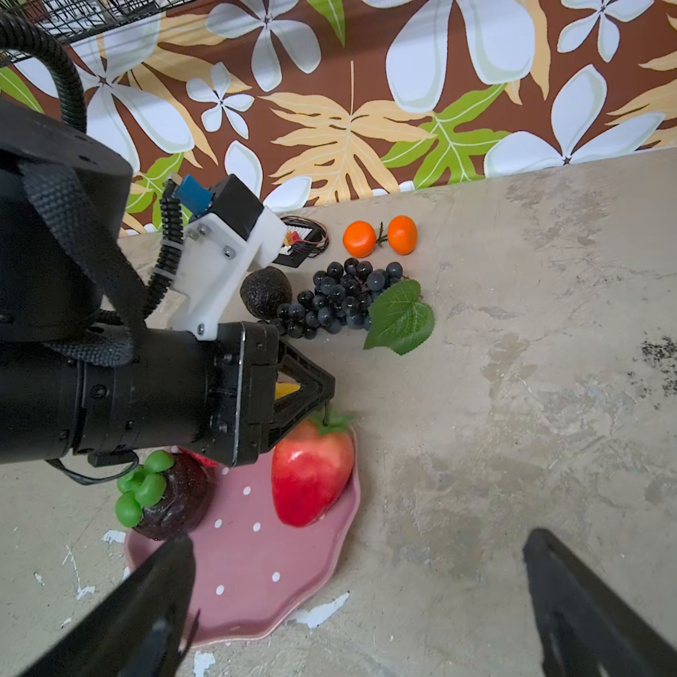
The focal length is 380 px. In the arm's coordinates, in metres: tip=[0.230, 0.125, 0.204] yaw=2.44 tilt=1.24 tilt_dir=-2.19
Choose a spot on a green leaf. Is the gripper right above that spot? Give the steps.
Green leaf: pixel (404, 320)
Spot straight below the gripper: (432, 662)
Gap right in the picture ~ 0.009 m (as if seen from straight overhead; perspective puts the point's pixel left of the landing spot)
Gap up in the picture ~ 0.253 m
Picture right, in the arm's axes = (cos(yaw), sin(yaw)) = (cos(2.44), sin(2.44)) = (-0.764, 0.645)
Picture up, in the arm's axes = (-sin(yaw), cos(yaw)) = (-0.645, -0.764)
Move = gap right * picture right + gap up * picture up = 0.009 * (-0.764, 0.645) + 0.253 * (-0.645, -0.764) = (-0.170, -0.187) m
Target = tip + move = (0.230, 0.125) + (-0.170, -0.187) = (0.060, -0.062) m
Length of the move = sqrt((-0.170)**2 + (-0.187)**2) = 0.253 m
Lined up (within 0.02 m)? 0.253 >= 0.02, so no
